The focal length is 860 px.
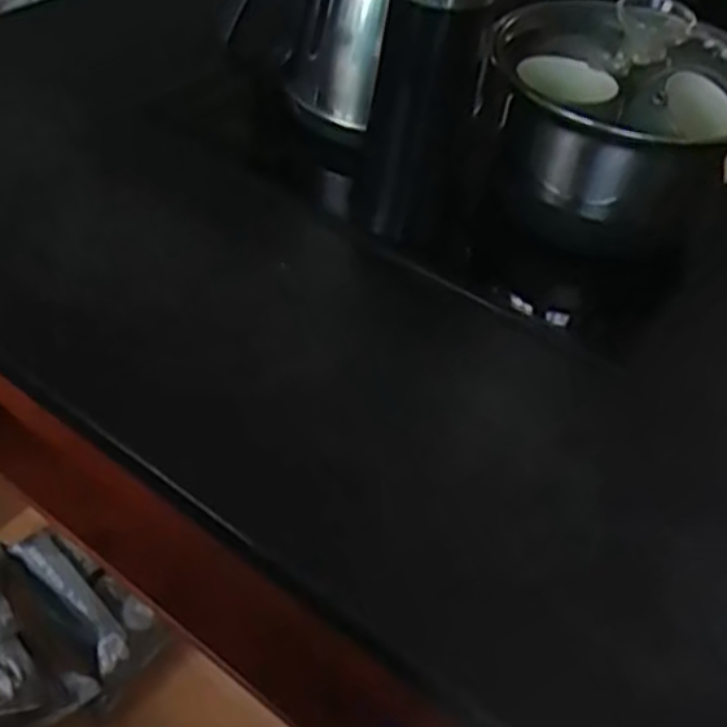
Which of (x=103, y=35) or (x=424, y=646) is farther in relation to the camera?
(x=103, y=35)

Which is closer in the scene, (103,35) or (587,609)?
(587,609)

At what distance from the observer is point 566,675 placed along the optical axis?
32.9 centimetres

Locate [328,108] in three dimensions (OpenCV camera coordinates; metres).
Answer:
(-0.023, -0.166, 0.558)

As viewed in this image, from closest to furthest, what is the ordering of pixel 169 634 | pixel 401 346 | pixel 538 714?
pixel 538 714
pixel 401 346
pixel 169 634

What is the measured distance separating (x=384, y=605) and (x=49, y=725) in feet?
1.477

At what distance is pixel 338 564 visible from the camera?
1.129 ft

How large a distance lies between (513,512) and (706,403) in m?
0.129

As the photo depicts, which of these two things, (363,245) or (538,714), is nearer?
(538,714)

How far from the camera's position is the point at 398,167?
485 mm

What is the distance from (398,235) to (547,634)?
24.3cm

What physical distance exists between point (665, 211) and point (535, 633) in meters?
0.264

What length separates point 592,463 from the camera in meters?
0.396

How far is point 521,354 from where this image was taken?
0.440m

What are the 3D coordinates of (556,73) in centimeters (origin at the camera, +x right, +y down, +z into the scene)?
(10.7, -16.1, 48.0)

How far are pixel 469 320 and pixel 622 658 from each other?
185 mm

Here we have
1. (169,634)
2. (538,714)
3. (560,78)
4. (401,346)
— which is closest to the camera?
(538,714)

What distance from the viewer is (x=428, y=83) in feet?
1.495

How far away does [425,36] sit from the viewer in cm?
43.6

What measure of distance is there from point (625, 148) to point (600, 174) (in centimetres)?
2.1

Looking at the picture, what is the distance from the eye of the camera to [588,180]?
488 mm

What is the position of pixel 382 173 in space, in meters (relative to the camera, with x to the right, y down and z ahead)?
(0.011, -0.108, 0.490)

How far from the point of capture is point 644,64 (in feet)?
1.565
